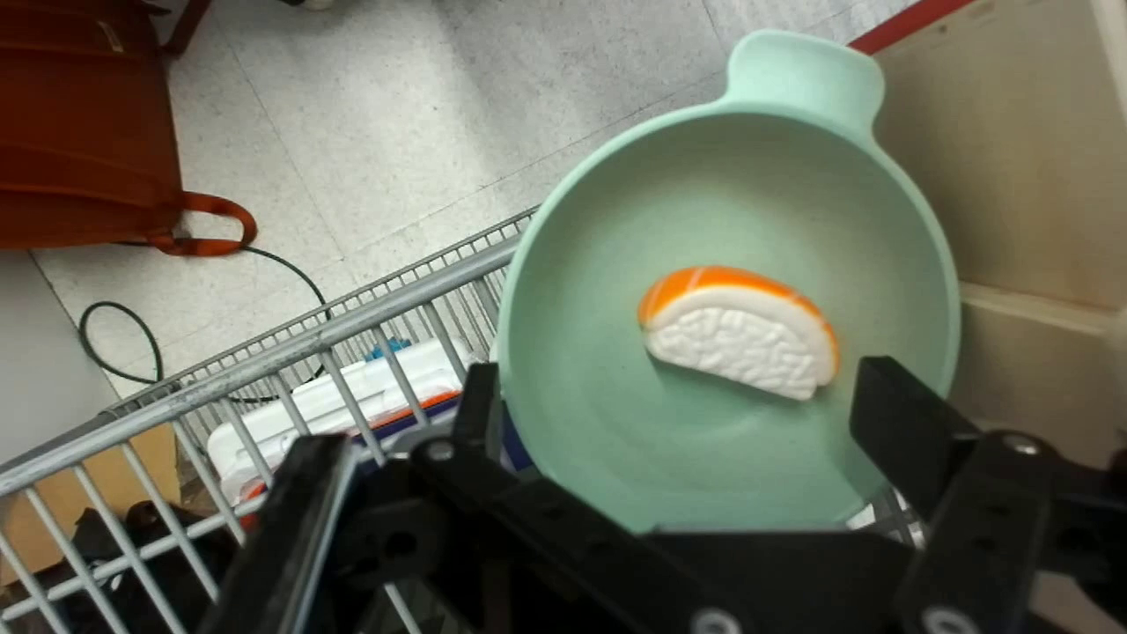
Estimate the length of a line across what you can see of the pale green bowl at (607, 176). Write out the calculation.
Real size ≈ 11.9 cm
Opposite edges: (612, 139), (880, 493)
Size in pixels = √((880 − 612)² + (493 − 139)²) = 444 px
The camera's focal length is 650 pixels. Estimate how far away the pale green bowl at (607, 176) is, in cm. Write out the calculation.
Depth = focal length × real size ÷ size in pixels = 650 × 11.9 ÷ 444 = 17.4 cm
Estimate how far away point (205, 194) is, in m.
0.901
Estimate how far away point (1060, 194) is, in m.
0.128
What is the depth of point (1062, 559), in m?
0.114
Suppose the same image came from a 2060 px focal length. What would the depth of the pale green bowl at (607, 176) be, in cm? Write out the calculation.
Depth = focal length × real size ÷ size in pixels = 2060 × 11.9 ÷ 444 = 55.2 cm
